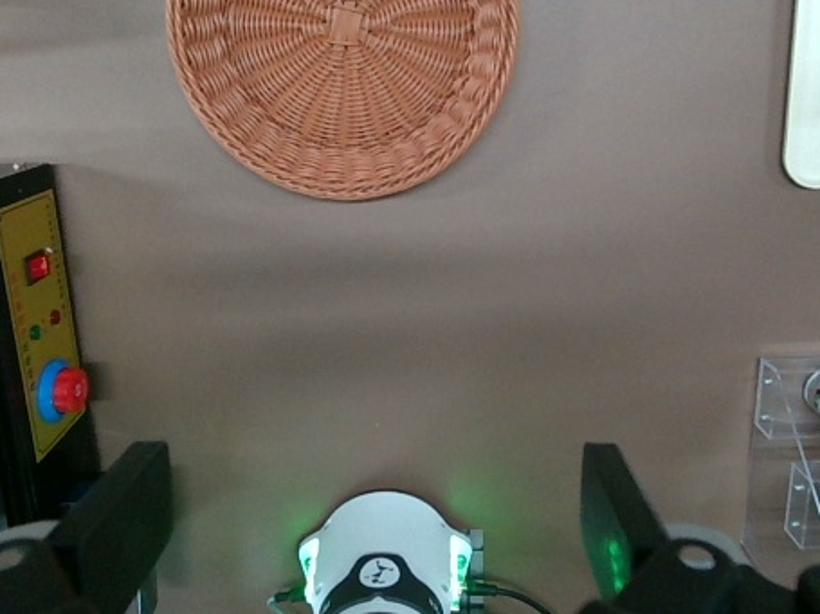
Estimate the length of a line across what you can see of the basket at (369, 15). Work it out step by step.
Real span ≈ 29.0 cm
Edges: (168, 15), (516, 15)
Span in the image = 516 - 168 = 348 px
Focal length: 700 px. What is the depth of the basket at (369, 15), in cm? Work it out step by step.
Distance = focal length × real span / span in the image = 700 × 29.0 / 348 = 58.3 cm
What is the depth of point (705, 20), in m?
0.637
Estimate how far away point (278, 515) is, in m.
0.762
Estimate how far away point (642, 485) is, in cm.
76.0
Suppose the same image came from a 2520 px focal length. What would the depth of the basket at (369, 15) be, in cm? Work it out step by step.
Distance = focal length × real span / span in the image = 2520 × 29.0 / 348 = 210.0 cm
